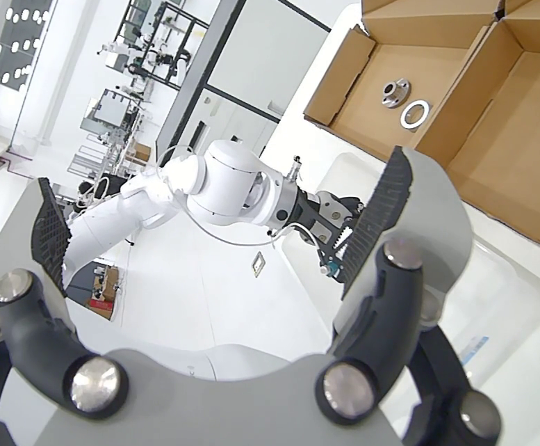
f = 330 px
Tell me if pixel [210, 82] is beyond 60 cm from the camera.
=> yep
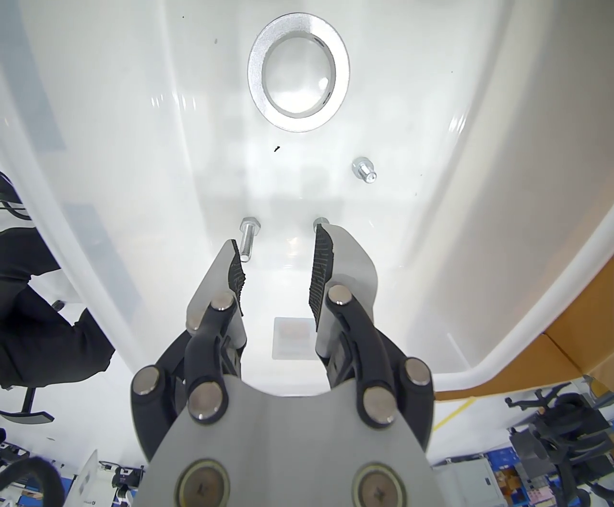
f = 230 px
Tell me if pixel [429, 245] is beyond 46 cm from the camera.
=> nope
